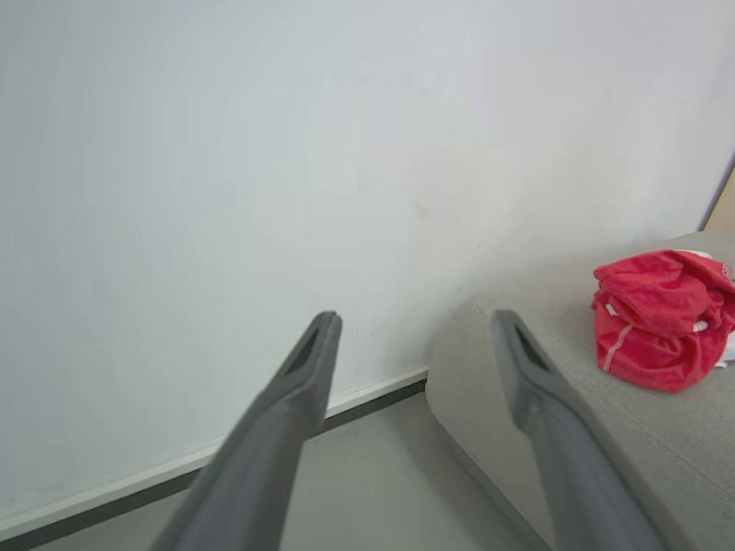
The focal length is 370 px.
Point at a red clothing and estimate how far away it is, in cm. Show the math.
Position in the image: (670, 291)
Edge pixels: (674, 250), (674, 391)
Span in pixels = 391 - 250 = 141 px
Physical span ≈ 16.1 cm
Distance from the camera = focal length · physical span / span in pixels = 370 · 16.1 / 141 = 42.2 cm
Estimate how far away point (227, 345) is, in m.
0.53
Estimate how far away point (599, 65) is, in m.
0.69
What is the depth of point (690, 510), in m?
0.35
